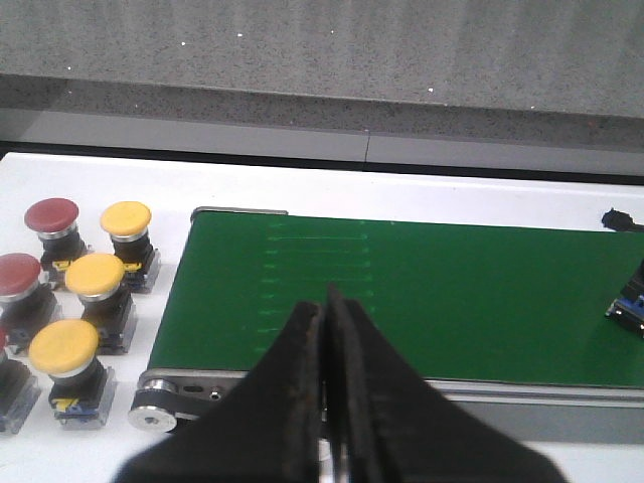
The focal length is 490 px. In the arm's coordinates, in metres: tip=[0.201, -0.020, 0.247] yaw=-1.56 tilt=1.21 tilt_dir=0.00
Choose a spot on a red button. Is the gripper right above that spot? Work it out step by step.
Red button: at (52, 215)
Going straight down, the gripper lands: below the image
Error right in the image ≈ -0.199 m
Error up in the image ≈ 0.232 m
Image right, in the arm's axes = (cos(yaw), sin(yaw)) = (cos(-1.56), sin(-1.56)) = (0.011, -1.000)
Image up, in the arm's axes = (-sin(yaw), cos(yaw)) = (1.000, 0.011)
Move = error right * image right + error up * image up = -0.199 * (0.011, -1.000) + 0.232 * (1.000, 0.011) = (0.230, 0.202) m
New position = tip + move = (0.201, -0.020) + (0.230, 0.202) = (0.431, 0.182) m
Distance to move = sqrt(0.230^2 + 0.202^2) = 0.306 m
Lined up (within 0.02 m)? 0.306 >= 0.02, so no
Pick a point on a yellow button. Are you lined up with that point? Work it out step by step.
Yellow button: at (65, 344)
Going straight down, the gripper lands: below the image
Error right in the image ≈ -0.143 m
Error up in the image ≈ 0.115 m
Image right, in the arm's axes = (cos(yaw), sin(yaw)) = (cos(-1.56), sin(-1.56)) = (0.011, -1.000)
Image up, in the arm's axes = (-sin(yaw), cos(yaw)) = (1.000, 0.011)
Move = error right * image right + error up * image up = -0.143 * (0.011, -1.000) + 0.115 * (1.000, 0.011) = (0.113, 0.144) m
New position = tip + move = (0.201, -0.020) + (0.113, 0.144) = (0.314, 0.124) m
Distance to move = sqrt(0.113^2 + 0.144^2) = 0.183 m
Lined up (within 0.02 m)? 0.183 >= 0.02, so no
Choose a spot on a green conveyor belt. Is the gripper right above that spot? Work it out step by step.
Green conveyor belt: at (477, 302)
Going straight down, the gripper lands: below the image
Error right in the image ≈ 0.127 m
Error up in the image ≈ 0.168 m
Image right, in the arm's axes = (cos(yaw), sin(yaw)) = (cos(-1.56), sin(-1.56)) = (0.011, -1.000)
Image up, in the arm's axes = (-sin(yaw), cos(yaw)) = (1.000, 0.011)
Move = error right * image right + error up * image up = 0.127 * (0.011, -1.000) + 0.168 * (1.000, 0.011) = (0.169, -0.125) m
New position = tip + move = (0.201, -0.020) + (0.169, -0.125) = (0.370, -0.145) m
Distance to move = sqrt(0.169^2 + (-0.125)^2) = 0.210 m
Lined up (within 0.02 m)? 0.210 >= 0.02, so no
